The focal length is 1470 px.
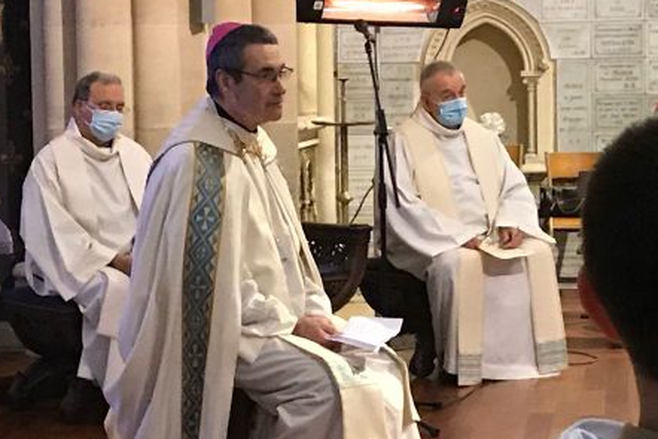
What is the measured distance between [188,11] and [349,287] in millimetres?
2286

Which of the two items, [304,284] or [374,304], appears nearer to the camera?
[304,284]

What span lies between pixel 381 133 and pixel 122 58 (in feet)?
5.36

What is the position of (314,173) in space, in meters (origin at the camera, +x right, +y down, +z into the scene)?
(-0.09, -0.31, 9.85)

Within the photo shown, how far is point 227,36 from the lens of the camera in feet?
13.6

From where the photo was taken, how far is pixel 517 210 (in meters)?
7.15

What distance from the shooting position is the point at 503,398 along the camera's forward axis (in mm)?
6372

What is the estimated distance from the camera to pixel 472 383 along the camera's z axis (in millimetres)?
6729

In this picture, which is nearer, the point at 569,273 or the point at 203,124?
the point at 203,124

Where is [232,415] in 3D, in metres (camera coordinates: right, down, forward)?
(-0.26, 0.53, 4.00)

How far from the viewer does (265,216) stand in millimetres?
4135

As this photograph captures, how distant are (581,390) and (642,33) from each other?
5.17 metres

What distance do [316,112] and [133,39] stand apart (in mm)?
3489

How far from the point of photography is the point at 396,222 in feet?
22.9

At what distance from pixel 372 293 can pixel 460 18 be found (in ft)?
4.88

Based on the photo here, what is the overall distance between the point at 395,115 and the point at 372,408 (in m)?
7.54

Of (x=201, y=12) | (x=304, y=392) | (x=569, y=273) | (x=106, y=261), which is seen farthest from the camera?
(x=569, y=273)

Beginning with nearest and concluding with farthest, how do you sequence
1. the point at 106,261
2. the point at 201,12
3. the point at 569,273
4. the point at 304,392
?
the point at 304,392, the point at 106,261, the point at 201,12, the point at 569,273

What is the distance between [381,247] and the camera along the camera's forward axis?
618 cm

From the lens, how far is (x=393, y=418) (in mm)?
3942

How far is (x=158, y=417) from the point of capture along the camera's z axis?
3.86 metres

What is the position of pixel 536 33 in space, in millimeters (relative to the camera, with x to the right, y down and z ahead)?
(1561, -1398, 11056)

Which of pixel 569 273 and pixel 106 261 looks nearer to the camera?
pixel 106 261
